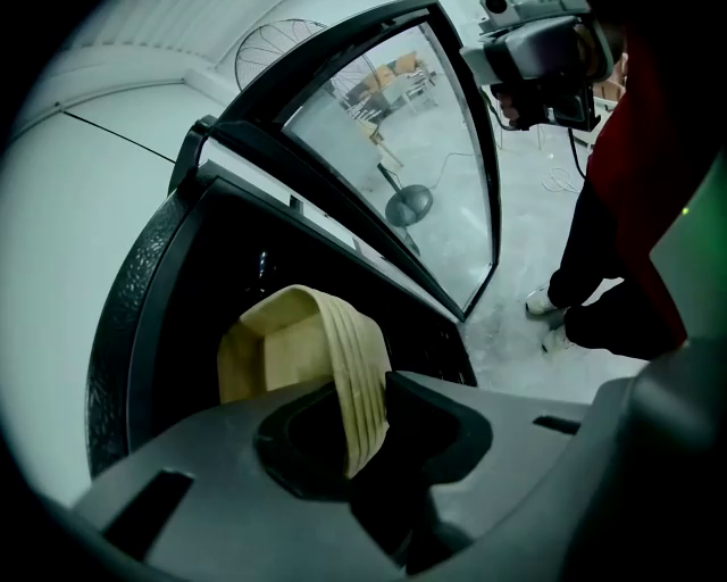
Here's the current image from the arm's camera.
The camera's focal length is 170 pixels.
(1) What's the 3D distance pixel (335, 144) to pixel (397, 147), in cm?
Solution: Close to 9.9 cm.
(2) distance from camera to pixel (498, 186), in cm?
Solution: Estimated at 36.2 cm.
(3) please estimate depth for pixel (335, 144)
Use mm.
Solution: I'd estimate 144 mm.
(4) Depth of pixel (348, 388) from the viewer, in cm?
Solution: About 8.2 cm from the camera.
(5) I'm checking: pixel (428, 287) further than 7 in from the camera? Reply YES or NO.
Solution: YES
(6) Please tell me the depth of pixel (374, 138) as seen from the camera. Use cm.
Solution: It's roughly 16.7 cm from the lens.
